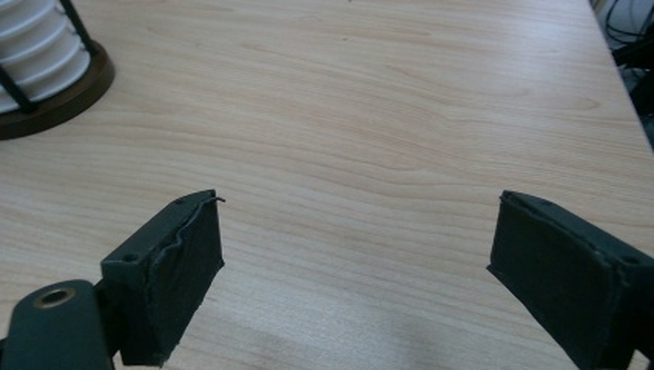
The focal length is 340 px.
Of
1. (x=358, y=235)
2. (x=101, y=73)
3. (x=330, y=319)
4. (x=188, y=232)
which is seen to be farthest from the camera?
(x=101, y=73)

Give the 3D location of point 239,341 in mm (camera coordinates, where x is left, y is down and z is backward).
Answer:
(34, 61, -130)

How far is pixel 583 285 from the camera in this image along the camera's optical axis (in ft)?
0.22

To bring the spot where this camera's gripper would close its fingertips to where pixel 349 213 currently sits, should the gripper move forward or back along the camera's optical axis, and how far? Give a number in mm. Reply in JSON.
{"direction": "forward", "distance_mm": 57}

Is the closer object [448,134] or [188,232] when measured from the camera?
[188,232]

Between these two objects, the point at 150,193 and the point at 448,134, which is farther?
the point at 448,134

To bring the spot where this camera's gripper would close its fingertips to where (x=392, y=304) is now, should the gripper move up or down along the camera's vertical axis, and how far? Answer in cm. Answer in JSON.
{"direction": "down", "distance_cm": 4.4}

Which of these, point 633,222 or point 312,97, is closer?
point 633,222

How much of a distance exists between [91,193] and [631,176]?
0.29 m

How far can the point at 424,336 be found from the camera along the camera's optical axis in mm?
131

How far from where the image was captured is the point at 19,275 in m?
0.15

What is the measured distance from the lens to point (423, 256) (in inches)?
6.07

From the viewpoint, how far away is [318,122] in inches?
8.40

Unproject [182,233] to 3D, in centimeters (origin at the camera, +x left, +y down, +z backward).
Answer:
(3.2, 1.1, -7.4)

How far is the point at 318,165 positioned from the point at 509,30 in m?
0.23

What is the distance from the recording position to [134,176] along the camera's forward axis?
18.4 centimetres

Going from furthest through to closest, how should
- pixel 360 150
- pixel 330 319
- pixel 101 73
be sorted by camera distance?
pixel 101 73, pixel 360 150, pixel 330 319

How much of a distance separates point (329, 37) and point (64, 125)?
0.664ft

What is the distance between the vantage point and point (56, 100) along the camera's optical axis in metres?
0.21

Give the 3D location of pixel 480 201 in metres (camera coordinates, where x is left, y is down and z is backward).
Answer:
(-0.080, 0.009, -0.175)

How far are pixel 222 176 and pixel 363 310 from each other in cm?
10.3

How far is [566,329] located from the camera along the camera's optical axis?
72 millimetres

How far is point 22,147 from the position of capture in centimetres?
19.9

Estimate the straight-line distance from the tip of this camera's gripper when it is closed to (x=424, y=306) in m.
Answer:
0.06

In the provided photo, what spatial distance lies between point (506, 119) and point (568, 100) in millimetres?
53

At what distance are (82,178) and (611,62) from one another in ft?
1.23

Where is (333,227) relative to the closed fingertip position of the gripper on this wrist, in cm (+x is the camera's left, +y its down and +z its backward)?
(0.5, 1.4, -5.2)
